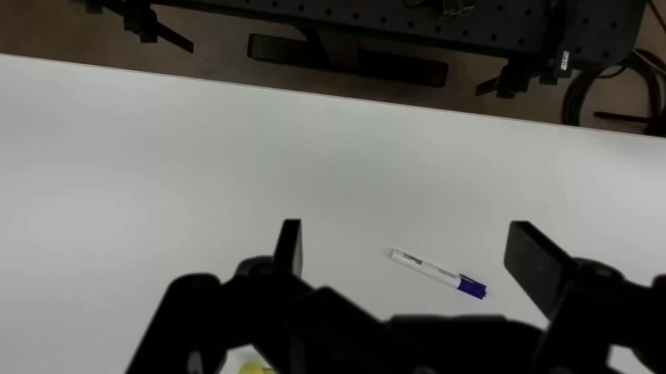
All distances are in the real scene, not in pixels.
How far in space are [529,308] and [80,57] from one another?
1420mm

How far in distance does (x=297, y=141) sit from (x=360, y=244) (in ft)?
0.520

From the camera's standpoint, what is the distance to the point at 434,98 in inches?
46.50

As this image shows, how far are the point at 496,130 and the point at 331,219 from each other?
23.7 cm

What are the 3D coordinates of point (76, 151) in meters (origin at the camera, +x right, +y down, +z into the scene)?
(-0.347, -0.050, 0.513)

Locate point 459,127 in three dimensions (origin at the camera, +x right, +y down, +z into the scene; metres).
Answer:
(0.155, -0.077, 0.476)

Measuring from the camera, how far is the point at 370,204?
497mm

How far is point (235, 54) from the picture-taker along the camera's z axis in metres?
1.195

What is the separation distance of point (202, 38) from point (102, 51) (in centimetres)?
32.9

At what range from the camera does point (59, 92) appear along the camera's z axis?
1.643 feet

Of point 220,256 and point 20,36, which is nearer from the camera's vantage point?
point 220,256

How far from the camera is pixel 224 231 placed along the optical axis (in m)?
0.517

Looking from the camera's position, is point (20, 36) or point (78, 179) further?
point (20, 36)

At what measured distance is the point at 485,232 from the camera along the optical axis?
49.5cm

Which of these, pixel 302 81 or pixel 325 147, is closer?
pixel 325 147

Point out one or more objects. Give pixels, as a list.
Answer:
- mug (251, 368)

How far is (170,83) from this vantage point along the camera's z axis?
0.490 m

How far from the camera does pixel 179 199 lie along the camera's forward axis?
0.514m
